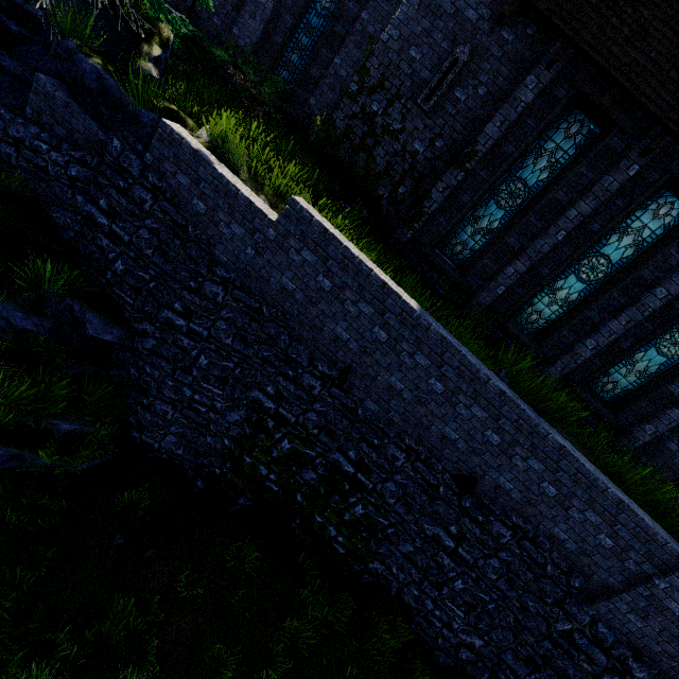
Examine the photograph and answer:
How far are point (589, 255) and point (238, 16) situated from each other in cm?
1468

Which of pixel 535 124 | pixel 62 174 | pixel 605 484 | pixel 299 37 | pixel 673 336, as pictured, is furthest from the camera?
pixel 299 37

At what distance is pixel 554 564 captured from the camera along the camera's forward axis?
7.09 m

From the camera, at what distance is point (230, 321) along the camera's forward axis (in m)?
7.40

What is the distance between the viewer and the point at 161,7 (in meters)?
8.23

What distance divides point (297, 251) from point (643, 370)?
10.3 metres

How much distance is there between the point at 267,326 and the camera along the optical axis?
7277 mm

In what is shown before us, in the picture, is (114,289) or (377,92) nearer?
(114,289)

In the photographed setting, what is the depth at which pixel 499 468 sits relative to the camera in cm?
684

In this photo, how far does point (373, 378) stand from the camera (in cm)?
703

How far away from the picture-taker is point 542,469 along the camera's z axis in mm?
6598

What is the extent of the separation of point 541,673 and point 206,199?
12455 millimetres

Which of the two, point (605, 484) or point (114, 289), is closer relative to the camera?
point (605, 484)

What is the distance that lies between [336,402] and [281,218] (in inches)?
155

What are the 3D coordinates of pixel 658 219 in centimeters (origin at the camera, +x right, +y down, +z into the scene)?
(806, -304, 858)

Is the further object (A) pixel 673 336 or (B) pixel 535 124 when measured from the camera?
(A) pixel 673 336

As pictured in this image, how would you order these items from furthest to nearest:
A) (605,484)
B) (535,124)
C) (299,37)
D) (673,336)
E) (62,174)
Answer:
(299,37), (673,336), (535,124), (62,174), (605,484)

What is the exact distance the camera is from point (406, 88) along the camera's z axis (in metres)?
9.23

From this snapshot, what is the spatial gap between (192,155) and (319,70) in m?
8.62

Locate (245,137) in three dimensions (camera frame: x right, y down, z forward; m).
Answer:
(-2.18, -4.70, 7.89)

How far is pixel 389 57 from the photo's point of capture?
913 cm

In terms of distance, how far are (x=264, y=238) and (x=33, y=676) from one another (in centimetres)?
800

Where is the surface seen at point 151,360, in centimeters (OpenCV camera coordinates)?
(-435, 48, 784)
